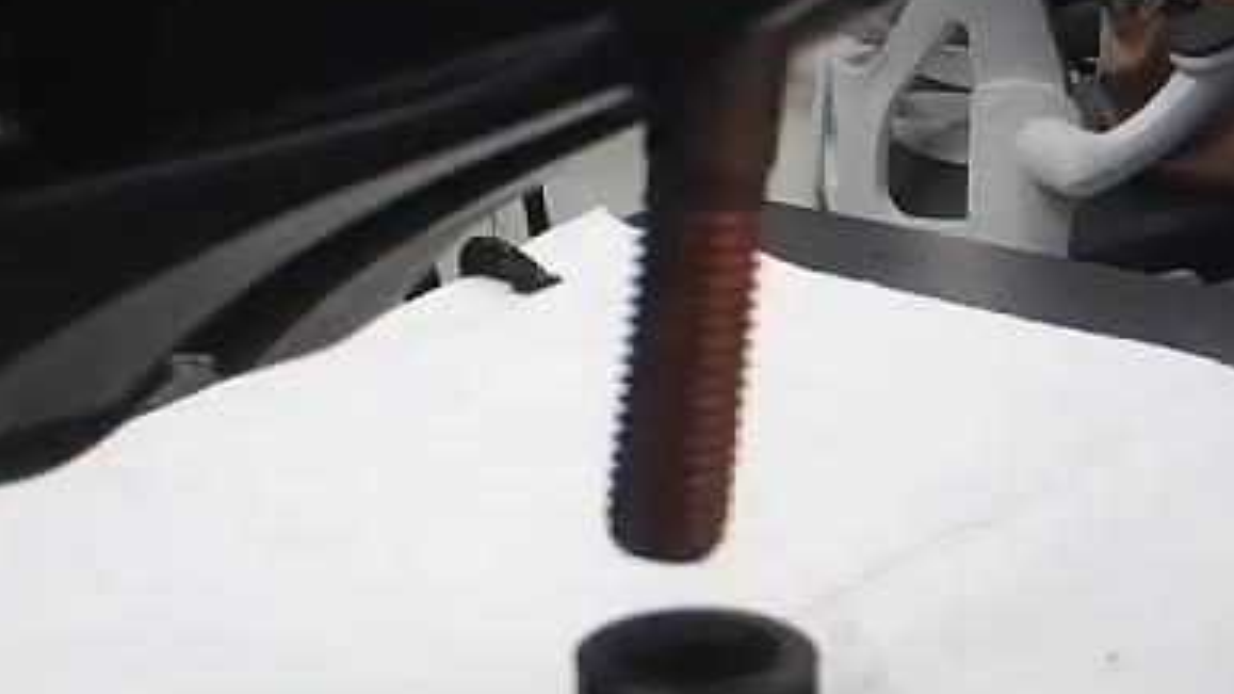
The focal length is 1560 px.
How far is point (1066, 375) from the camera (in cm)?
62.4
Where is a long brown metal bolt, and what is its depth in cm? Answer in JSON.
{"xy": [717, 123], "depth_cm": 10.4}
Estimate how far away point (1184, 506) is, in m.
0.52
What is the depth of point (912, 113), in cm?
167.8
